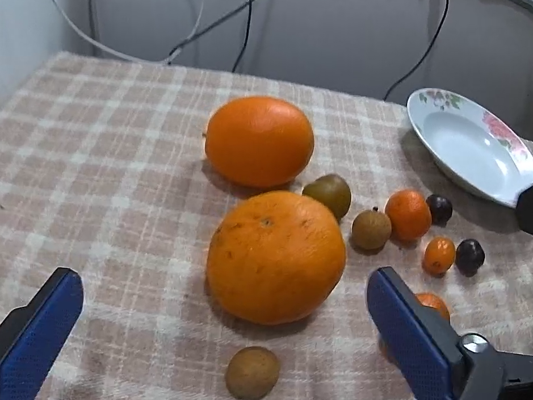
Scanned at equal distance, which of the large round orange seen at x=277, y=250 or the brown rough-skinned fruit seen at x=252, y=373 would fill more pixels of a time-of-flight sensor's image?
Answer: the large round orange
If a sorter got both items wrong, which would it have put in the 'small' bin: the large round orange seen at x=277, y=250 or the brown rough-skinned fruit seen at x=252, y=373?
Answer: the large round orange
Does a band rising from the image's bottom edge touch the large round orange seen at x=277, y=250 before it touches the brown rough-skinned fruit seen at x=252, y=373?
Answer: no
